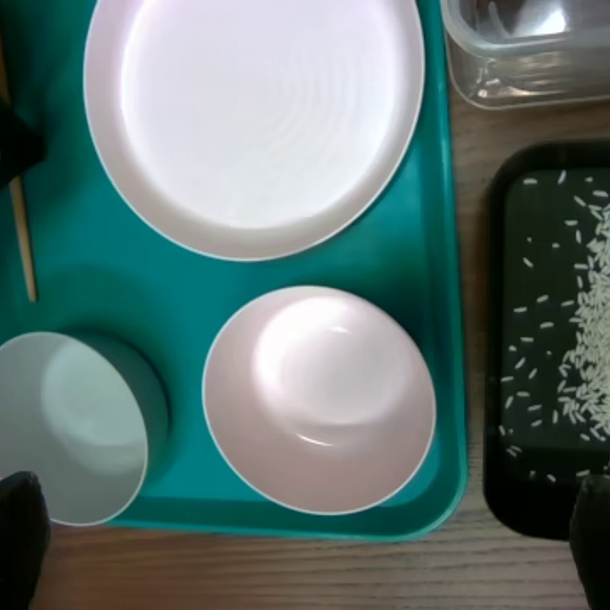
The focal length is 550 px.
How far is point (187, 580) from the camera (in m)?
0.376
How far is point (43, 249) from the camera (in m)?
0.356
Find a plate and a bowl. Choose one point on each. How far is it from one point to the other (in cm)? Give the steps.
Plate: pixel (253, 94), depth ~ 29.9 cm
Bowl: pixel (317, 380), depth ~ 31.0 cm
Difference in the image plane ~ 16.1 cm
Depth difference = 31.0 - 29.9 = 1.1 cm
Straight-line distance = sqrt(difference in the image plane**2 + depth difference**2) = sqrt(16.1**2 + 1.1**2) = 16.1 cm
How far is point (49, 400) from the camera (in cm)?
36.9
